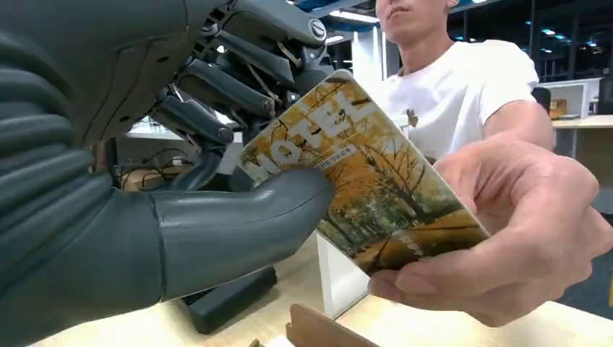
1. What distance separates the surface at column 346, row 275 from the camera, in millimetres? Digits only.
414
